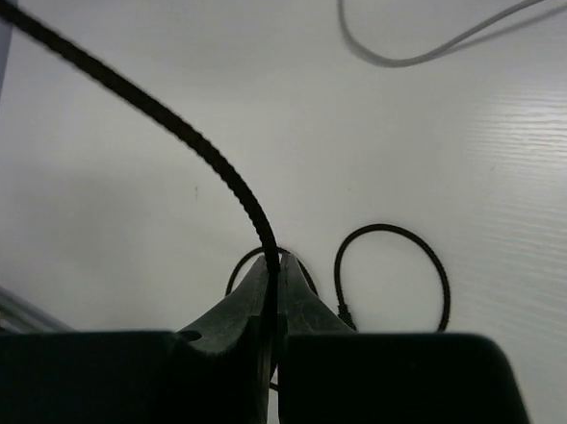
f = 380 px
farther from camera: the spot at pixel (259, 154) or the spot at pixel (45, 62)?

The spot at pixel (45, 62).

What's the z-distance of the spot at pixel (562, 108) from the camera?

22.0 centimeters.

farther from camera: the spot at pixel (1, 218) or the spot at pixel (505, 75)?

The spot at pixel (1, 218).

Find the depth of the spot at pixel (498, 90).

23.9 centimeters.

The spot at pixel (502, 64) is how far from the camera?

23.9 centimeters.

